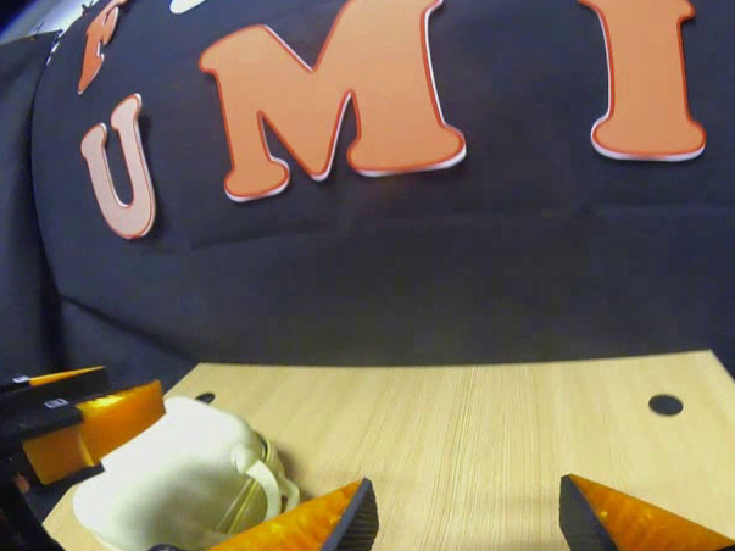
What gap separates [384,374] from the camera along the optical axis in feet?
2.295

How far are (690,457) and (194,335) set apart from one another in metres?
0.924

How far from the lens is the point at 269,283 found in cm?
66.7

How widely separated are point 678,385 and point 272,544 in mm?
614

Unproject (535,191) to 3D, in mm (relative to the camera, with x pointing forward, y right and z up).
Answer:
(460, 208, 126)

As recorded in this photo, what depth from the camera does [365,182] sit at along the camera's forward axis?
0.523 metres

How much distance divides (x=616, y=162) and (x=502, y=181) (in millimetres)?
151

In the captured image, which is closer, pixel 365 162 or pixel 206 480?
pixel 206 480

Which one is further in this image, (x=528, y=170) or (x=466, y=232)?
(x=466, y=232)

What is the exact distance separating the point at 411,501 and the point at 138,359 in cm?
84.5

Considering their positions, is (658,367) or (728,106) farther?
(658,367)

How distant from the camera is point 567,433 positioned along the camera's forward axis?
43.6 centimetres

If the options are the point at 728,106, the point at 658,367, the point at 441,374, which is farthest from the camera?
the point at 441,374

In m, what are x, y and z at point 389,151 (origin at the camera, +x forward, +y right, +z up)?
(0.490, 0.022, 0.182)

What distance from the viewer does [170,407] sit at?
0.451 m

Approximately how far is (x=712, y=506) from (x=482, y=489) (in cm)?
28.8

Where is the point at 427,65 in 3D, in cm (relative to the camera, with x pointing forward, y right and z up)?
(41.9, 5.6, 29.6)

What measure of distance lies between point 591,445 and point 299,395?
1.684 ft

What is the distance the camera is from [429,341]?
2.098 feet

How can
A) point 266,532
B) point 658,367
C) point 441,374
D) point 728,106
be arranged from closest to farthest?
1. point 266,532
2. point 728,106
3. point 658,367
4. point 441,374

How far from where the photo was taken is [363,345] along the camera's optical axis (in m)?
0.686

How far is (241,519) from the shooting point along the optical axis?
1.145 ft

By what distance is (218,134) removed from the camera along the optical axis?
1.789 ft
